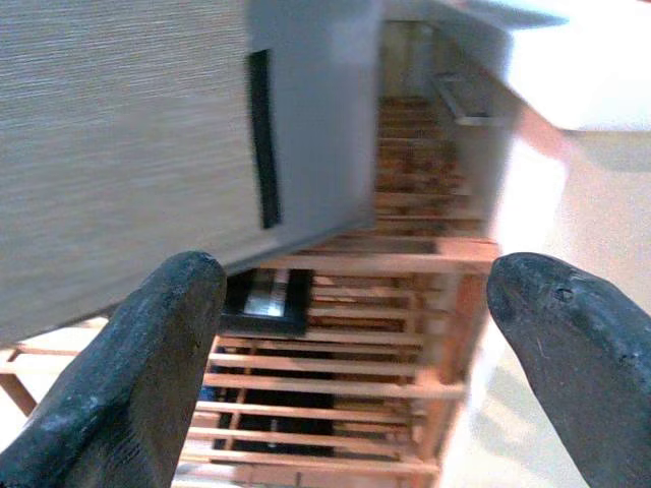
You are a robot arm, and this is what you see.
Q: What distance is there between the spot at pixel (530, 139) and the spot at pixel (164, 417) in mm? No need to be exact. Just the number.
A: 295
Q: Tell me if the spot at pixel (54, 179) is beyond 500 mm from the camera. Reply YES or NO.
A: NO.
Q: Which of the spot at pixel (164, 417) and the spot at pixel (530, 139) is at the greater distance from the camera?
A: spot at pixel (530, 139)
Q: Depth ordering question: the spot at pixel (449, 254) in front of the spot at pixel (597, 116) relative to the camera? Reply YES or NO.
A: NO.
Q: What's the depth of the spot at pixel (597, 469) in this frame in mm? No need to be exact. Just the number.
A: 69
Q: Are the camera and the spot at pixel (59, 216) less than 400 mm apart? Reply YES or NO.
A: YES.
